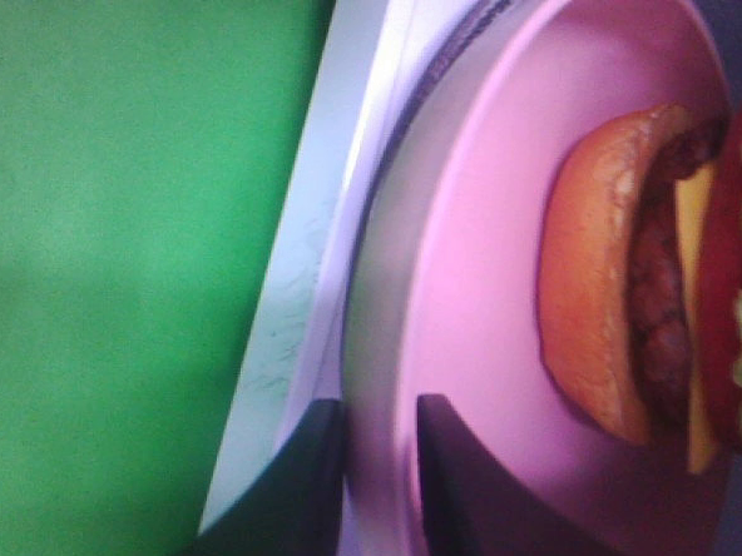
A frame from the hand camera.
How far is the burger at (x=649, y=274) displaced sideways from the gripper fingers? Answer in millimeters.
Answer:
right by 75
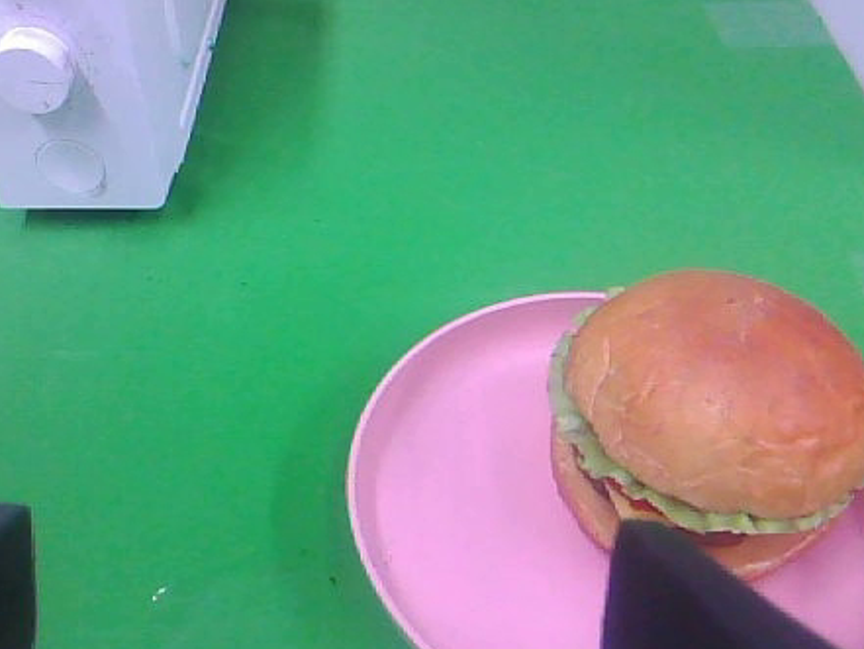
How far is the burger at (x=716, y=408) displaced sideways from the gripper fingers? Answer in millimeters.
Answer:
right by 130
